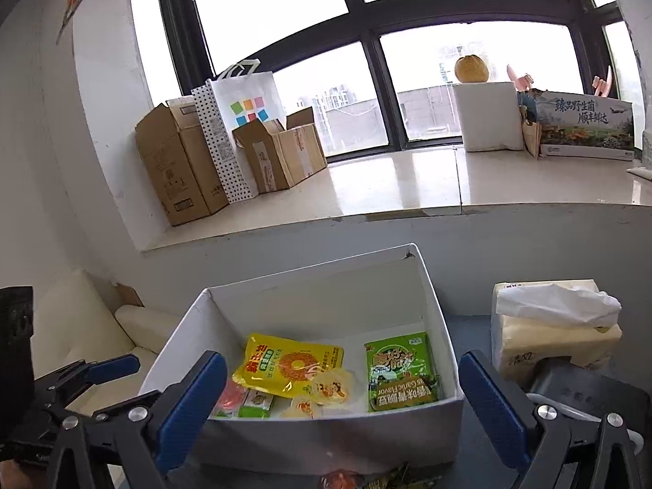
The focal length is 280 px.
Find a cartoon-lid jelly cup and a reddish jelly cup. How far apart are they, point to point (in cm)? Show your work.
Cartoon-lid jelly cup: at (334, 386), depth ≈ 30.5 cm
Reddish jelly cup: at (341, 485), depth ≈ 19.1 cm
Difference in the image plane ≈ 5.1 cm
Depth difference = 30.5 - 19.1 = 11.4 cm
Total distance = √(difference in the image plane² + depth difference²) = √(5.1² + 11.4²) = 12.5 cm
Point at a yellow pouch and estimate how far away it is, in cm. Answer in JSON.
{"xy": [288, 364], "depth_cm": 32.8}
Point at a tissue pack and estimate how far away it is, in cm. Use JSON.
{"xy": [555, 331], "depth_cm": 19.2}
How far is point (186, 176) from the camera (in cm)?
70.5
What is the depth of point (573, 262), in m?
0.31
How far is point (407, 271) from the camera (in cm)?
32.1
